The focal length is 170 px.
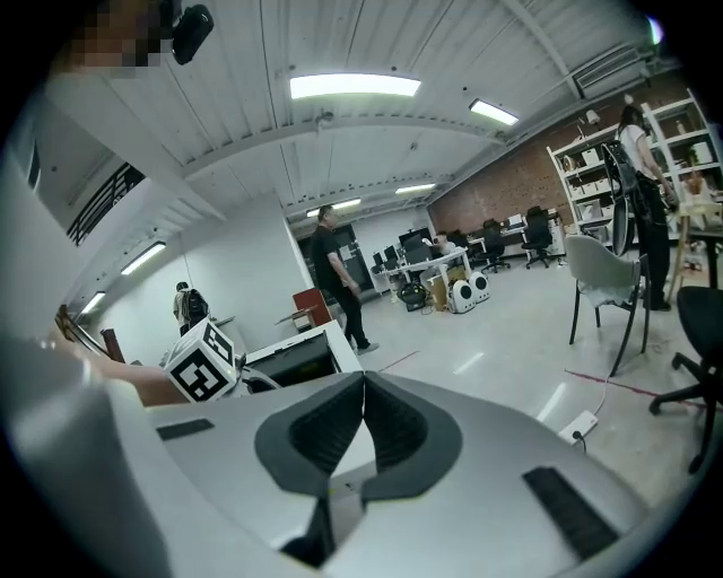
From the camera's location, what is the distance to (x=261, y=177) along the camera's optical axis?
2218 mm

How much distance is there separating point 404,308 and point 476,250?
10.152 feet

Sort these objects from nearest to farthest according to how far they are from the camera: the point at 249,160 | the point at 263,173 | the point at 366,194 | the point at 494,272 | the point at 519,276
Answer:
the point at 249,160
the point at 263,173
the point at 519,276
the point at 494,272
the point at 366,194

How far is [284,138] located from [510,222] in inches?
202.17

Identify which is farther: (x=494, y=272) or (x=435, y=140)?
(x=494, y=272)

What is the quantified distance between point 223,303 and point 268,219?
172.5cm

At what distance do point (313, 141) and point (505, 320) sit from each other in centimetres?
339.8

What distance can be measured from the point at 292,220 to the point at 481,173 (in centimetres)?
542.8

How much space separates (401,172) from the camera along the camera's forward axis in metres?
3.76

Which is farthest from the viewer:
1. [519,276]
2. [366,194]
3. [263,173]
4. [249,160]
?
[366,194]

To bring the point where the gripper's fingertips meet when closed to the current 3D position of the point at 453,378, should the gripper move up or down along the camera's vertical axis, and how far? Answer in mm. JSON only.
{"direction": "down", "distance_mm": 680}

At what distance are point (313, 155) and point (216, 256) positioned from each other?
242.5 cm

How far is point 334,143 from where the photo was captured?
215.1 cm

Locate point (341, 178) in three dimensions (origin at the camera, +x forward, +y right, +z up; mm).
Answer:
(3255, -495, 2342)

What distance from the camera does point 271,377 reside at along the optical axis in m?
0.28

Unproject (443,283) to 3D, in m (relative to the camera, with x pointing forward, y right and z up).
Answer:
(2.468, 1.199, 0.069)

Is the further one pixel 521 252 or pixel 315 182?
pixel 521 252

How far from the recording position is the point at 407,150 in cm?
287.4

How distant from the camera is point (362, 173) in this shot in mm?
3314

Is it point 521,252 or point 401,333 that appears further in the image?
point 521,252

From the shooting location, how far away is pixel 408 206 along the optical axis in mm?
5339

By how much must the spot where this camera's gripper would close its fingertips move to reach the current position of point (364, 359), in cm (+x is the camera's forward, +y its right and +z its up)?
(193.0, -0.1, -83.7)

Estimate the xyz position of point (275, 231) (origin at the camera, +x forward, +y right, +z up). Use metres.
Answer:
(2.824, -1.643, 1.035)

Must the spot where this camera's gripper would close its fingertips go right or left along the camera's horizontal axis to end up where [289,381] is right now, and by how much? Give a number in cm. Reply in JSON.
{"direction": "left", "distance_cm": 13.9}

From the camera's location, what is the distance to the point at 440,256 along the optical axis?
103.22 inches

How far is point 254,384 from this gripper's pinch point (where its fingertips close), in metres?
0.24

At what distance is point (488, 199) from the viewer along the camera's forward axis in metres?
3.89
